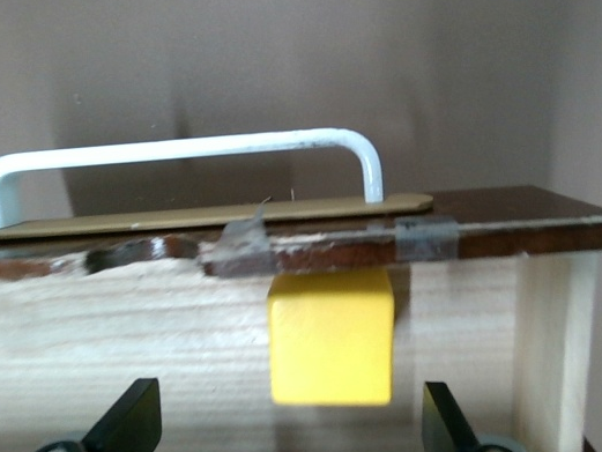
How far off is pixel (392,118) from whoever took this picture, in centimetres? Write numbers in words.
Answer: Thirty-one centimetres
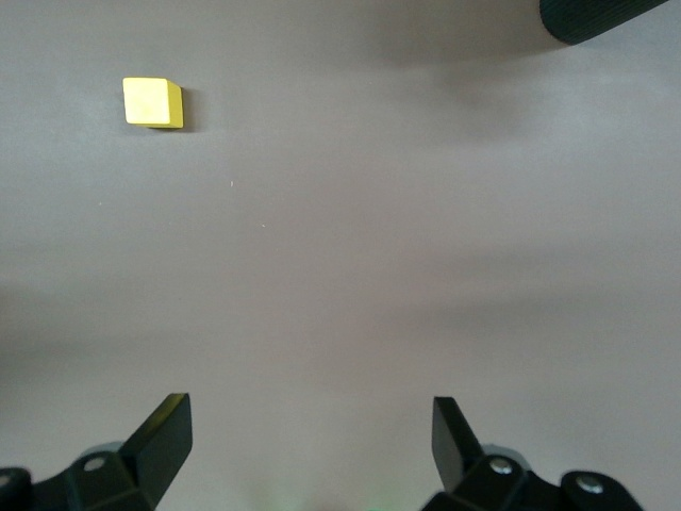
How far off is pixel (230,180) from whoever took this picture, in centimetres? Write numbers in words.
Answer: Fifty-three centimetres
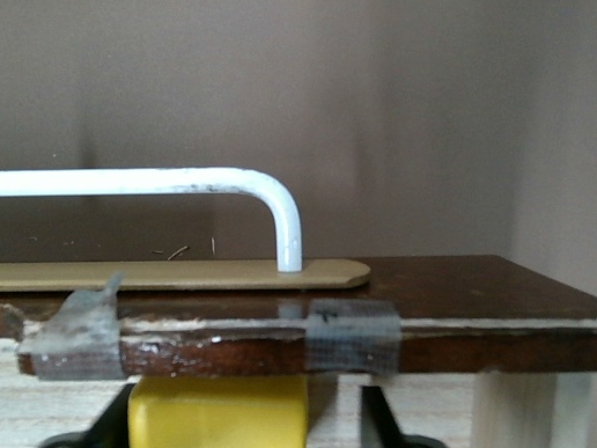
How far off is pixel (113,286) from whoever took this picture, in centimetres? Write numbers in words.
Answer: Twelve centimetres
